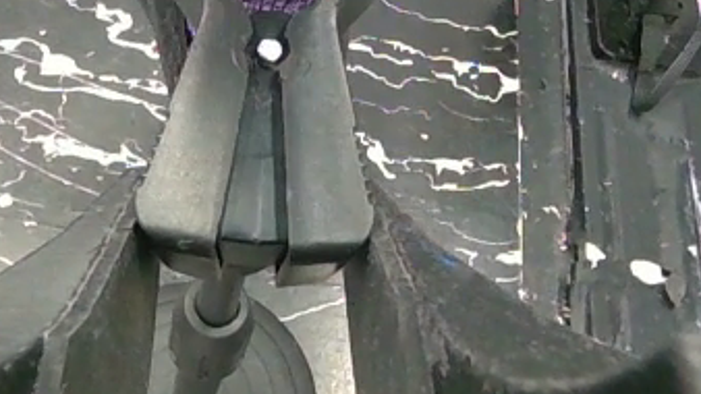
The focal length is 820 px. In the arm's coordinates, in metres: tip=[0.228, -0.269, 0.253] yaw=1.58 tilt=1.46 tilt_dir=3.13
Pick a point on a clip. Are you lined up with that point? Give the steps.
Clip: pixel (249, 169)
Spot straight below the gripper: (254, 190)
Error right in the image ≈ -0.004 m
Error up in the image ≈ -0.013 m (as if seen from straight overhead; perspective puts the point's pixel above the landing spot)
Image right, in the arm's axes = (cos(yaw), sin(yaw)) = (cos(1.58), sin(1.58)) = (-0.009, 1.000)
Image up, in the arm's axes = (-sin(yaw), cos(yaw)) = (-1.000, -0.009)
Move = error right × image right + error up × image up = -0.004 × (-0.009, 1.000) + (-0.013) × (-1.000, -0.009) = (0.013, -0.004) m
Target = tip + move = (0.228, -0.269) + (0.013, -0.004) = (0.241, -0.273) m
Distance to move = √(0.013² + (-0.004)²) = 0.014 m
Lined up (within 0.02 m)? 0.014 < 0.02, so yes
